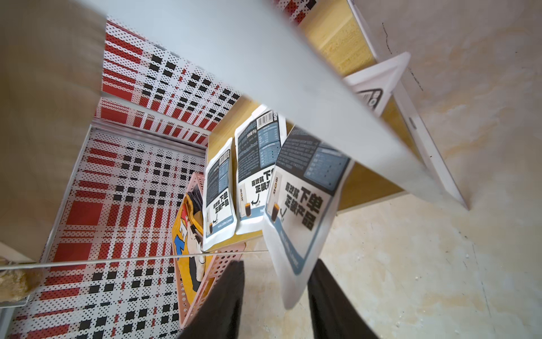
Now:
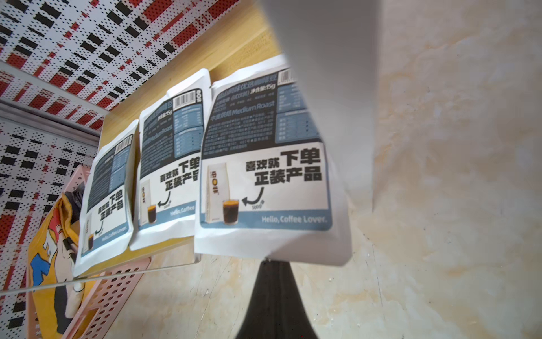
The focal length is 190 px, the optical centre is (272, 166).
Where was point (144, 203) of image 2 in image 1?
[242, 201]
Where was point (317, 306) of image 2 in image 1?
[402, 304]
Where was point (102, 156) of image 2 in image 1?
[211, 166]
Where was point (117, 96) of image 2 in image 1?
[211, 115]
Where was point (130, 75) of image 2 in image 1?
[219, 97]
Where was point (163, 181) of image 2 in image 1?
[253, 186]
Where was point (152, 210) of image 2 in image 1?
[248, 207]
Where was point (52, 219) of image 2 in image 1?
[182, 211]
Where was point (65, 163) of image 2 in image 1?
[185, 171]
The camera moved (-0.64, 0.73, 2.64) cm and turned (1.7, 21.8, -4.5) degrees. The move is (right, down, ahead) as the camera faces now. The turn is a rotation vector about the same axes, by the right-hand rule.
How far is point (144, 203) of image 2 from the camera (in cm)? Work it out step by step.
Match in image 1: (242, 201)
Lens distortion: small
Without the rotation = (242, 201) rotated by (-1.7, -21.8, 4.5) degrees = (155, 207)
Parallax in x = 155 - 144 = 11 px
Pixels from centre = 155 - 272 = -117 px
Depth = (focal length * move right - pixels from centre * move ahead) / parallax = (190 * (-0.64) - (-117) * 2.64) / 11 = (-121.6 - (-308.88)) / 11 = 187.28 / 11 = 17.0 cm
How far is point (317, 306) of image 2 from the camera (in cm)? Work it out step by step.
Match in image 1: (402, 304)
Lens distortion: small, but non-square pixels can throw off triangulation
Depth by eye ≈ 23.3 cm
